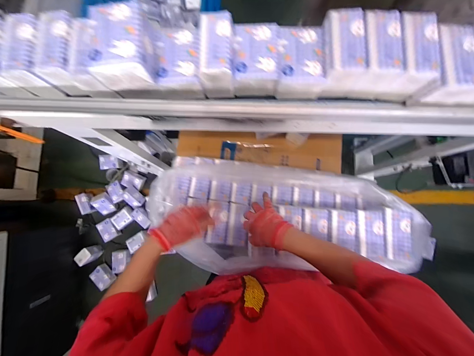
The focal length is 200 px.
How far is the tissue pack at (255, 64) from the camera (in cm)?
41.3
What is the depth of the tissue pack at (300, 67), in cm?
41.0
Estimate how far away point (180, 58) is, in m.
0.385
